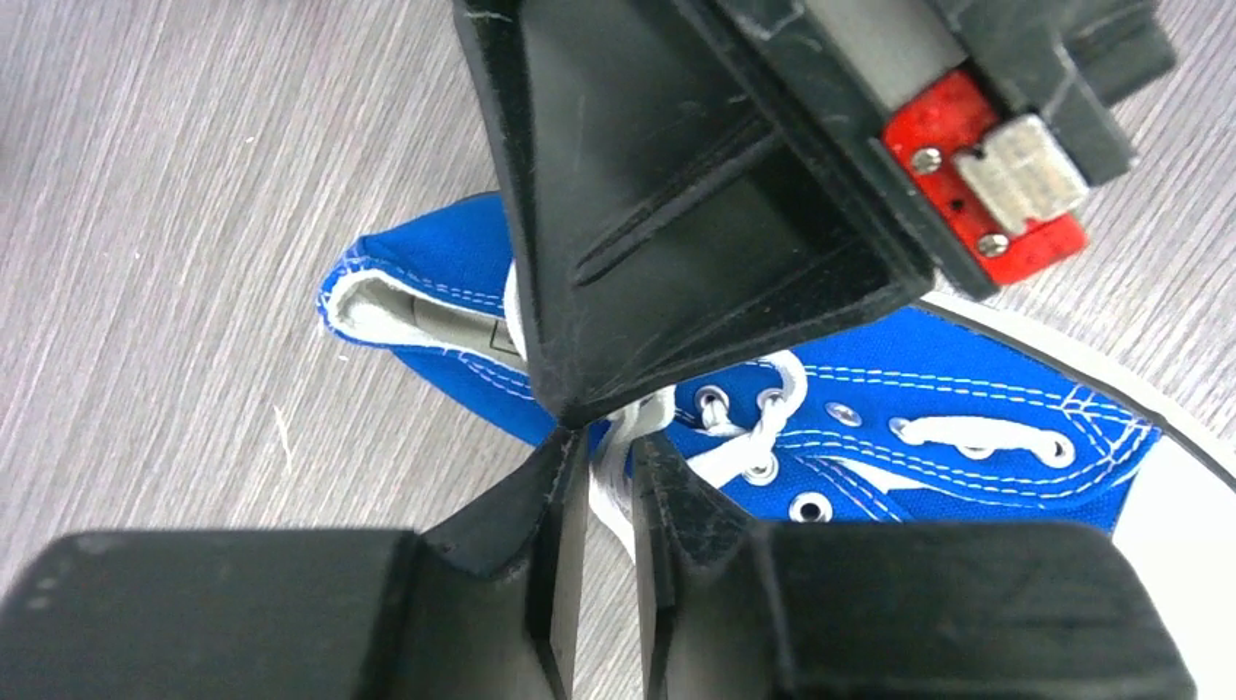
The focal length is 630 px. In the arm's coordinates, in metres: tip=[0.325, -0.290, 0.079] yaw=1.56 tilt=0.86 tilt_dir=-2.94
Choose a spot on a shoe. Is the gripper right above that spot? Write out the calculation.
Shoe: pixel (946, 414)
Where the gripper would land: (651, 399)
Gap right in the image ~ 0.082 m
Gap up in the image ~ 0.002 m
Image right, in the arm's axes = (cos(yaw), sin(yaw)) = (cos(1.56), sin(1.56)) = (0.011, 1.000)
Image up, in the arm's axes = (-sin(yaw), cos(yaw)) = (-1.000, 0.011)
Move = gap right * image right + gap up * image up = 0.082 * (0.011, 1.000) + 0.002 * (-1.000, 0.011) = (-0.001, 0.082) m
Target = tip + move = (0.325, -0.290) + (-0.001, 0.082) = (0.324, -0.208) m
Distance to move = sqrt((-0.001)**2 + 0.082**2) = 0.082 m
Lined up (within 0.02 m)? 0.082 >= 0.02, so no
